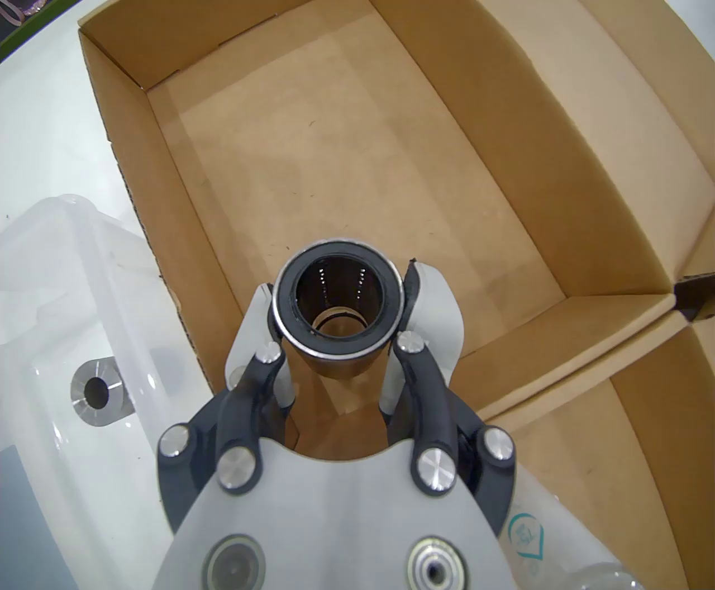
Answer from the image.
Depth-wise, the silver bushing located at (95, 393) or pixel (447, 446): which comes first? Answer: pixel (447, 446)
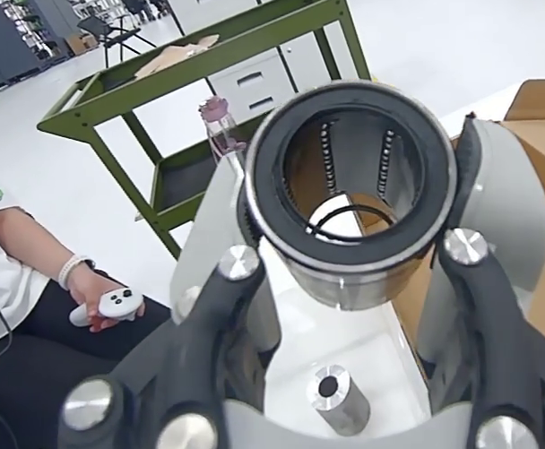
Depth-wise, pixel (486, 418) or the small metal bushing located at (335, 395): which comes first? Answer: pixel (486, 418)
